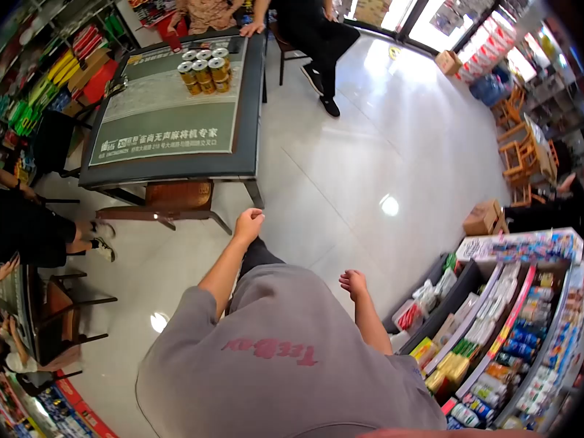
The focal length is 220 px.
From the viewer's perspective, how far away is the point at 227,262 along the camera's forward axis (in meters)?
0.501

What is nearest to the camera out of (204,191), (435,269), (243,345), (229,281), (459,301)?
(243,345)

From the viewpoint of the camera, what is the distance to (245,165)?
2.637ft

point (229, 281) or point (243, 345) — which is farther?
point (229, 281)

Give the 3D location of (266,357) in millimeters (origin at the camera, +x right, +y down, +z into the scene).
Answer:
(-25, 146, 204)

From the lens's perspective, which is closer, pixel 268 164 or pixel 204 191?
pixel 204 191

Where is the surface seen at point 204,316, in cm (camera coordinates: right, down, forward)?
(-13.4, 15.0, 30.1)

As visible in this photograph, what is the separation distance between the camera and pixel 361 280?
694 millimetres

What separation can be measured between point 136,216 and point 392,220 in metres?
1.625

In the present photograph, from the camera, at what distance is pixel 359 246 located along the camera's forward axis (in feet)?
5.034

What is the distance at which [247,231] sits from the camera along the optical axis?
1.931 feet

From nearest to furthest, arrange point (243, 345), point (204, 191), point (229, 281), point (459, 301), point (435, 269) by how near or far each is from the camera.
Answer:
point (243, 345)
point (229, 281)
point (204, 191)
point (459, 301)
point (435, 269)

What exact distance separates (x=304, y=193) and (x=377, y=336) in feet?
3.866

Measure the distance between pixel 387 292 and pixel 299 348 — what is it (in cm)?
148.3

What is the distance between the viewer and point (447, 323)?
1.088 metres

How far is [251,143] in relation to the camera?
31.89 inches

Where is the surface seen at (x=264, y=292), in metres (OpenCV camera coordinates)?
(-0.054, 0.146, 0.425)

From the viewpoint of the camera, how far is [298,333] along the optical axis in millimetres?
270

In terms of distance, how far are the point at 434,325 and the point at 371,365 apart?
49.14 inches

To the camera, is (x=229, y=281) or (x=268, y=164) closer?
(x=229, y=281)

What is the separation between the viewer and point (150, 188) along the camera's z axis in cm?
101.2

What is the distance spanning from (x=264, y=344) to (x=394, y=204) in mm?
1646

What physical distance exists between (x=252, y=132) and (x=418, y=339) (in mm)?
1492
